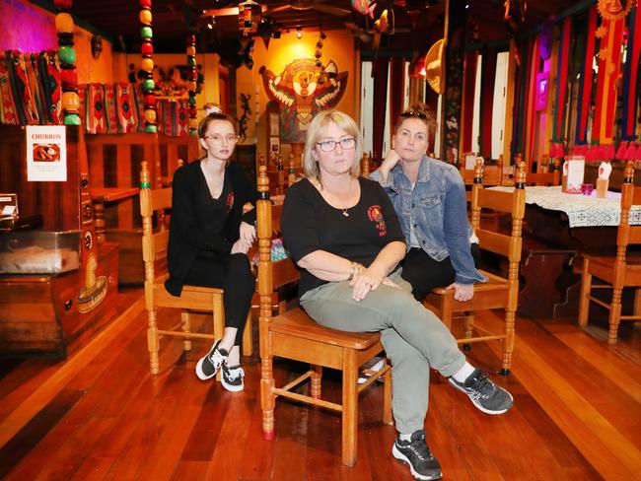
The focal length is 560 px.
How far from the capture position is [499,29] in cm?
962

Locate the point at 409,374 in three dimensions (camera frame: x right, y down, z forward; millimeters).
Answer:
(310, 465, 1948)

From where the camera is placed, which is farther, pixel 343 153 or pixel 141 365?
pixel 141 365

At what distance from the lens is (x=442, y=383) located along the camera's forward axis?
2762 mm

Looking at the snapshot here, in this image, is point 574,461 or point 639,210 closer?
point 574,461

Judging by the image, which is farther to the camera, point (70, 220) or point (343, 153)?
point (70, 220)

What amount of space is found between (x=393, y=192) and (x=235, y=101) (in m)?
9.59

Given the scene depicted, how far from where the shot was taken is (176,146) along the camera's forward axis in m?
5.39

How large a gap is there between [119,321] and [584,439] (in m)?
2.82

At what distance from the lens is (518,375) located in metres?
2.86

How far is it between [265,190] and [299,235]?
217 millimetres

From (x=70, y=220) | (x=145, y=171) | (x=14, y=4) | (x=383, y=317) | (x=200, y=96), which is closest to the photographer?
(x=383, y=317)

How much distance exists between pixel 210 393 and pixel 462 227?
1422mm

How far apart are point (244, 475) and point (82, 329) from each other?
1738 mm

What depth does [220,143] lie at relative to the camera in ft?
9.06

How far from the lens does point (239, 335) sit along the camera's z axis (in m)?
2.69

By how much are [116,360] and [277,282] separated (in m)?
1.33

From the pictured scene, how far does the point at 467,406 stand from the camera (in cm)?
252

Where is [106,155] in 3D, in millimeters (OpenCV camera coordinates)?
(-1860, -743, 4879)

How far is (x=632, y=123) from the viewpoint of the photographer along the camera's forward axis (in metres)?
5.77

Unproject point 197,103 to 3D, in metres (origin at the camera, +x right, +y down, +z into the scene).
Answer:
(-2.35, -2.62, 10.73)

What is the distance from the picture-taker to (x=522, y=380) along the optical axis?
2787mm

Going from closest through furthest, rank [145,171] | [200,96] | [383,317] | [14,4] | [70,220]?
[383,317] < [145,171] < [70,220] < [14,4] < [200,96]
